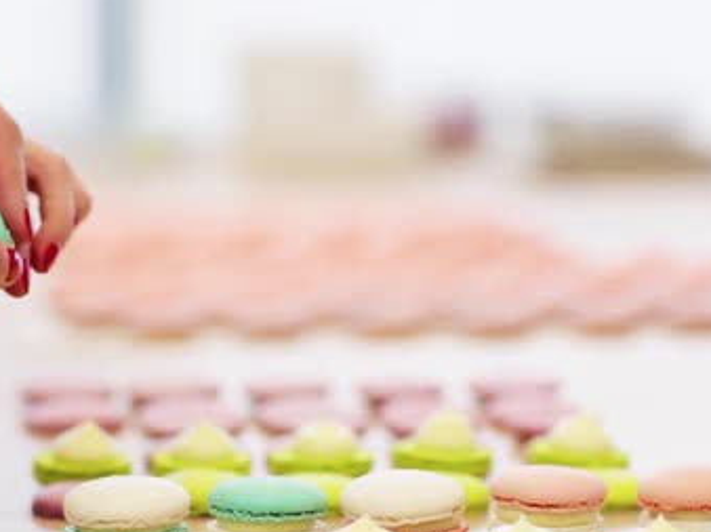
**Question:** How far are the pink macaron shell seen at (550,488) and the pink macaron seen at (701,501) from each other?
(A) 1.3 centimetres
(B) 5.8 centimetres
(C) 2.8 centimetres
**Answer:** (B) 5.8 centimetres

**Question:** in the picture how much farther away the spot at pixel (468,324) is than the pink macaron shell seen at (550,488)
(A) 39.8 centimetres
(B) 60.1 centimetres
**Answer:** (B) 60.1 centimetres

**Question:** Estimate how far from the lens the pink macaron seen at (701,501) is.
(A) 195.3 centimetres
(B) 343.5 centimetres
(C) 604.3 centimetres
(D) 111.0 centimetres
**Answer:** (D) 111.0 centimetres

**Question:** How much distance separates the camera from the spot at pixel (327,453)?
(A) 124.3 centimetres
(B) 34.0 centimetres
(C) 65.0 centimetres
(D) 17.8 centimetres
**Answer:** (A) 124.3 centimetres

**Question:** In this picture, how far from the camera is the spot at pixel (638,333)?
(A) 285.1 centimetres
(B) 479.0 centimetres
(C) 169.7 centimetres
**Answer:** (C) 169.7 centimetres

